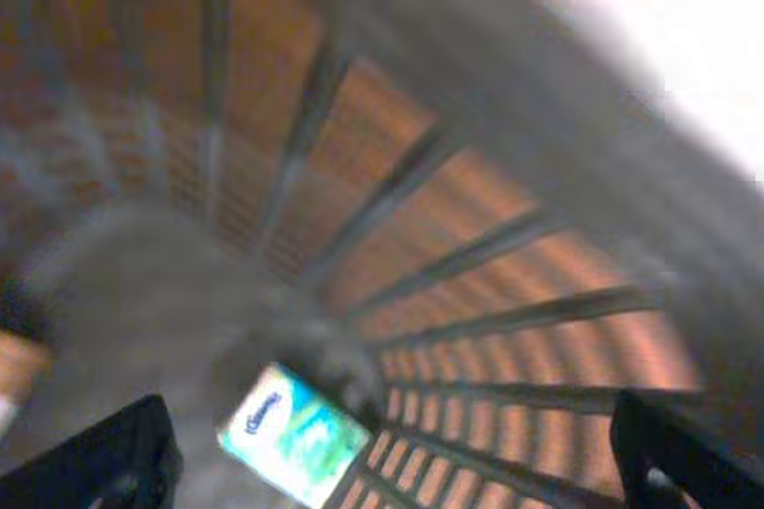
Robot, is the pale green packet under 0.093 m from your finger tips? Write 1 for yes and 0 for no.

0

